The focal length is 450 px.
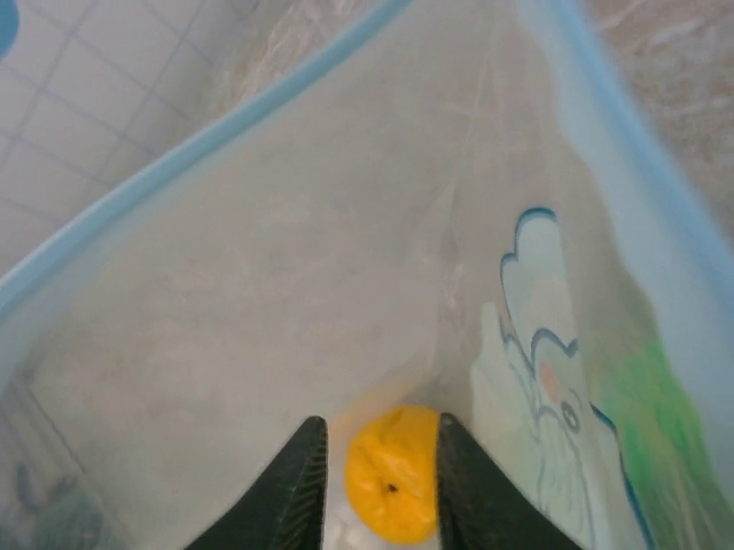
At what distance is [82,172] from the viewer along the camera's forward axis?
1.857 feet

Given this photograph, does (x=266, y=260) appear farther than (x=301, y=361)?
Yes

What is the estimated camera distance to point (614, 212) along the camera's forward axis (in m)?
0.308

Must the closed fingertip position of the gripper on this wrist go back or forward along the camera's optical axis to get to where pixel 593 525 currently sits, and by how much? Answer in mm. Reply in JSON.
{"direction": "forward", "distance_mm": 163}

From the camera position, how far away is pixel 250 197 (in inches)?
18.75

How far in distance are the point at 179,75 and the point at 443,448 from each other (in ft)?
2.210

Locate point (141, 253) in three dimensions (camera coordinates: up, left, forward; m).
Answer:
(0.026, 0.274, 0.532)

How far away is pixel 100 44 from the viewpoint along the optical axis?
530 mm

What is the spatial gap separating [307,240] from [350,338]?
0.109 meters

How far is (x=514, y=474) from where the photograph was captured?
0.285 m

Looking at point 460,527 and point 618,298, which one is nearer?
point 460,527

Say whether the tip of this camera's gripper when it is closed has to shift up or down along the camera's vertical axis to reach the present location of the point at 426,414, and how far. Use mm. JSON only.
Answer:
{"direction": "down", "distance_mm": 52}

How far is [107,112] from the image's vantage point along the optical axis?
56.3cm

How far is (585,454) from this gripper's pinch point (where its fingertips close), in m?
0.231

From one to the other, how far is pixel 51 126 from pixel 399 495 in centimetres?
56.5

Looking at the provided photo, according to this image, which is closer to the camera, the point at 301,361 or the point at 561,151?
the point at 561,151

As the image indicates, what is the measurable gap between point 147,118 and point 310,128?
28.2 cm

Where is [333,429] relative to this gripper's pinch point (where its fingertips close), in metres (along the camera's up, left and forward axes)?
(-0.086, 0.032, 0.258)

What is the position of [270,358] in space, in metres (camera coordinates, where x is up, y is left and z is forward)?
(-0.074, 0.090, 0.401)

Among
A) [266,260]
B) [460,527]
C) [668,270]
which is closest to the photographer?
[460,527]

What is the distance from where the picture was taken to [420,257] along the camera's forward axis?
14.33 inches

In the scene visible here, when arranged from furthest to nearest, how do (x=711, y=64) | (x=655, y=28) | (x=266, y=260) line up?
1. (x=266, y=260)
2. (x=655, y=28)
3. (x=711, y=64)

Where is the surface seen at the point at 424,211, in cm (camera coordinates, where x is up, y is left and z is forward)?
(5.4, -4.5, 37.5)

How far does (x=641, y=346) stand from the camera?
10.89 inches

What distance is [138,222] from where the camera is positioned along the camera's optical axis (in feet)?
1.821

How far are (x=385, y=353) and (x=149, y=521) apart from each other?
274mm

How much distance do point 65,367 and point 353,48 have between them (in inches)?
19.57
